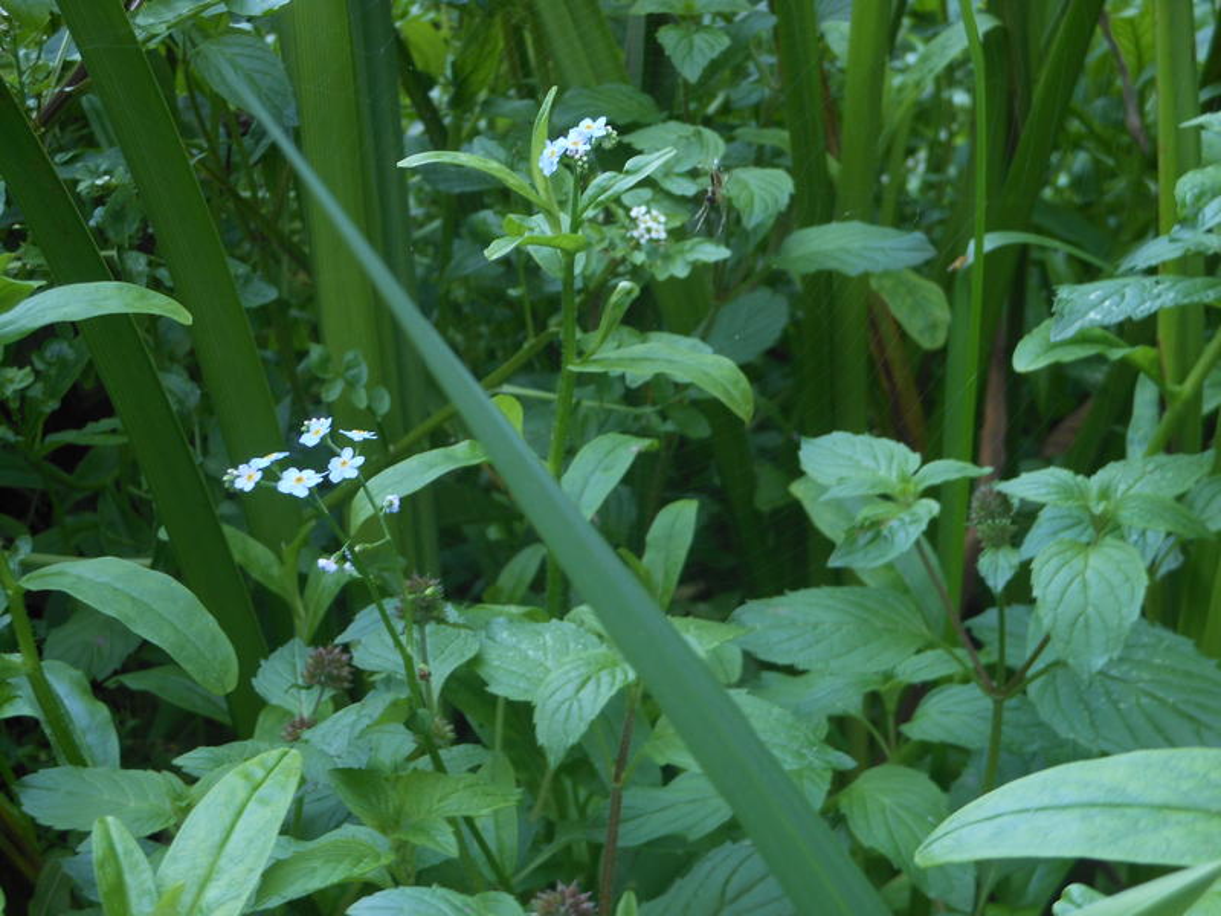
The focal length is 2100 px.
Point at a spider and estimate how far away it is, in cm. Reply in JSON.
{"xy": [711, 202], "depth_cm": 55.8}
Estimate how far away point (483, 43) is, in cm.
60.0
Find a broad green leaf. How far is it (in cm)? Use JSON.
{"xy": [148, 612], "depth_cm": 43.1}
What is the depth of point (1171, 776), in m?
0.342
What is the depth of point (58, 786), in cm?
43.1
